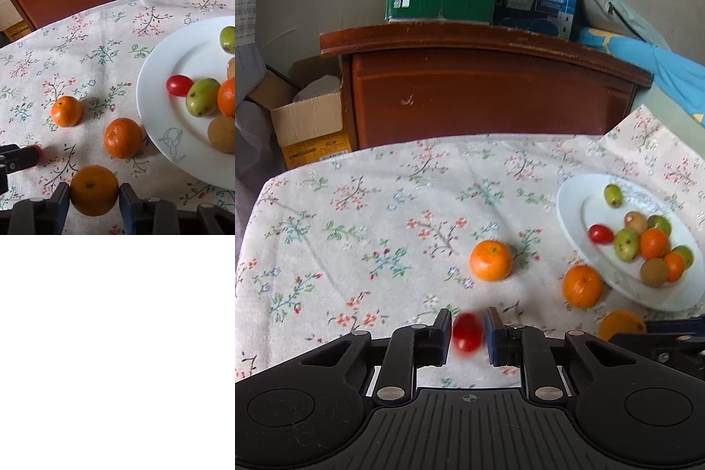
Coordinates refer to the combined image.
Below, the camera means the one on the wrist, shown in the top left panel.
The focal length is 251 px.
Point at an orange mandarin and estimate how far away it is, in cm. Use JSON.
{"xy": [94, 190], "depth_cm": 13.3}
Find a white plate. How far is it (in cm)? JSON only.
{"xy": [167, 118], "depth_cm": 20.5}
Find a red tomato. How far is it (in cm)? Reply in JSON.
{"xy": [179, 85], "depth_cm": 21.1}
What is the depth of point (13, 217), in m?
0.08
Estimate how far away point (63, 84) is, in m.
0.30
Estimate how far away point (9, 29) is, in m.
0.55
